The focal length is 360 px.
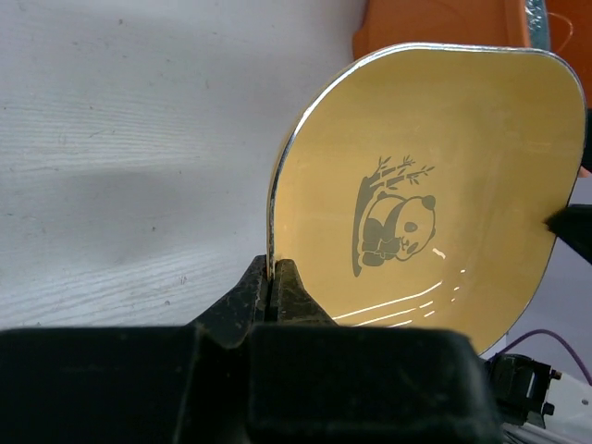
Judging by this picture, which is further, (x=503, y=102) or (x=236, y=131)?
(x=236, y=131)

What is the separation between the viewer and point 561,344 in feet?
2.343

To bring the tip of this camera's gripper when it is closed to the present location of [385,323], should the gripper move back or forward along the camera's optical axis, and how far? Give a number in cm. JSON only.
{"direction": "forward", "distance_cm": 4.0}

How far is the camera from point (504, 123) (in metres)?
0.163

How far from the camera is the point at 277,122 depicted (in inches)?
12.92

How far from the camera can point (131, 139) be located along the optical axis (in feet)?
0.796

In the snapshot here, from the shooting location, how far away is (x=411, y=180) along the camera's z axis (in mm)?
169

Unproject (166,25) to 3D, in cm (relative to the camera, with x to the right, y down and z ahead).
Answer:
(-8.6, -14.2, 25.5)

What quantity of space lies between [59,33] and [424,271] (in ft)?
0.817

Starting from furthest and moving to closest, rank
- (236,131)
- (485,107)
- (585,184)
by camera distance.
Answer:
(585,184), (236,131), (485,107)

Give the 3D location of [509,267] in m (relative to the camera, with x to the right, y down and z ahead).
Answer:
(0.113, 0.022, 0.184)

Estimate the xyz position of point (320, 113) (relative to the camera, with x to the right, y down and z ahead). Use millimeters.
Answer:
(12, -41, 134)

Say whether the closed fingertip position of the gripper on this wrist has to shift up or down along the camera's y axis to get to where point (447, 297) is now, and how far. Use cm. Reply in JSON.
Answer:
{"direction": "down", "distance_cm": 2.3}

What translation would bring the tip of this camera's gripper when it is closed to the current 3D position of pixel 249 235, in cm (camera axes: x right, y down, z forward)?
(-2.9, -0.8, 16.3)

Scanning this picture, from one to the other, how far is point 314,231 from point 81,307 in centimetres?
16.5

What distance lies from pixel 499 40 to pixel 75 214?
1.089 feet

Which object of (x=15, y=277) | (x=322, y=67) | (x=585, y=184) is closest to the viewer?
(x=15, y=277)

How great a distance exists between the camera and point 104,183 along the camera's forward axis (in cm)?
23.3

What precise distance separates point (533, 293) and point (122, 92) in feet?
0.875

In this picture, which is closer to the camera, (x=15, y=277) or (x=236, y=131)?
(x=15, y=277)

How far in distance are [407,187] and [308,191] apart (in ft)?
0.170

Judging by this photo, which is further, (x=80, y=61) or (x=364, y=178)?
(x=80, y=61)

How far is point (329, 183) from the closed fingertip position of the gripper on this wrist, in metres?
0.041

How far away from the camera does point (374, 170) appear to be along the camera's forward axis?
0.520 ft

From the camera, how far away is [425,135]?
0.161 m

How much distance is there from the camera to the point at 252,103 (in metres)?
0.308

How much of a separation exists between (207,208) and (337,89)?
0.177 m
